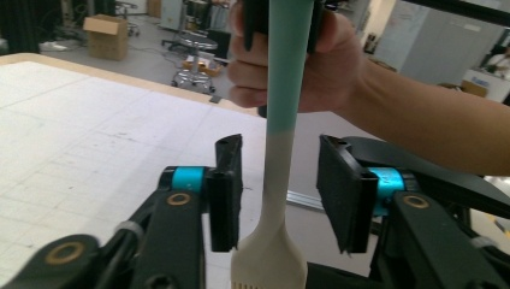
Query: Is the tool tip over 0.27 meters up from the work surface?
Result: no
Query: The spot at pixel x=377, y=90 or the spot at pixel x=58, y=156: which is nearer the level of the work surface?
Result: the spot at pixel x=58, y=156
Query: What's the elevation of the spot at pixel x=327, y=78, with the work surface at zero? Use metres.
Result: about 0.153 meters
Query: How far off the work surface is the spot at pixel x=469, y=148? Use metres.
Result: about 0.113 meters
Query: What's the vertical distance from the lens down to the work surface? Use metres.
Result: about 0.196 meters
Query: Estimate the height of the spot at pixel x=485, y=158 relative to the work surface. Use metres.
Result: about 0.106 meters
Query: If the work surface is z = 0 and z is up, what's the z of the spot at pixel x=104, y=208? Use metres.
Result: about 0.000 meters
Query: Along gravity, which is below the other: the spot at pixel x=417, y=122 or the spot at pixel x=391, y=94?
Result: the spot at pixel x=417, y=122
